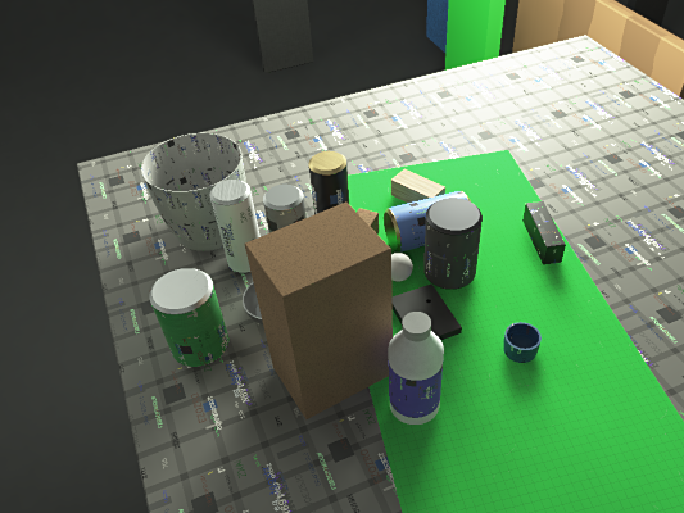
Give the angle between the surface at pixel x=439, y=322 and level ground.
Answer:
0 deg
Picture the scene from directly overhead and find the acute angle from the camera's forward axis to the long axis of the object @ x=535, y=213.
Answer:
3 deg
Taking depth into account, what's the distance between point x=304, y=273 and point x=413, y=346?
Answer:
13.9 centimetres
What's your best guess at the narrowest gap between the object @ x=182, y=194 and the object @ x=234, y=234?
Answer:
0.7 centimetres
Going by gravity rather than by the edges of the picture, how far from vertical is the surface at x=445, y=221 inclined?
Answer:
89 deg
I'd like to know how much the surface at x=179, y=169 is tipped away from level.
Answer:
84 deg
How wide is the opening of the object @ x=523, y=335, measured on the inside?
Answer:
4.0 centimetres
